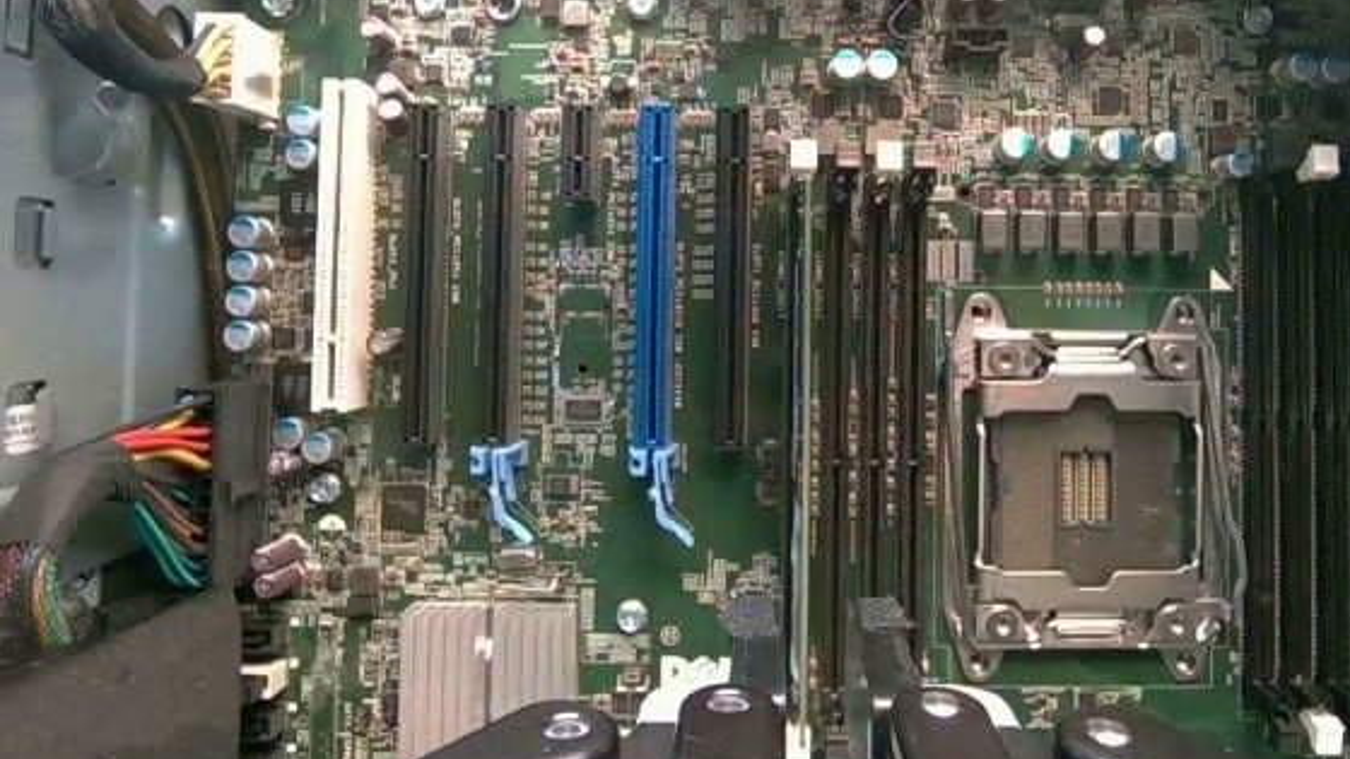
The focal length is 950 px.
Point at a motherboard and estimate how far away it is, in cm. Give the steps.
Location: (693, 297)
Endpoints: (273, 377), (1298, 372)
Apparent span = √((1298 − 273)² + (377 − 372)²) = 1025 px
Actual span ≈ 27.7 cm
Depth = focal length × actual span ÷ apparent span = 950 × 27.7 ÷ 1025 = 25.7 cm
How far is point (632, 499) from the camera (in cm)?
25.7
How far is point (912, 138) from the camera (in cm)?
26.2
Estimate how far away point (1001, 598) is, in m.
0.252
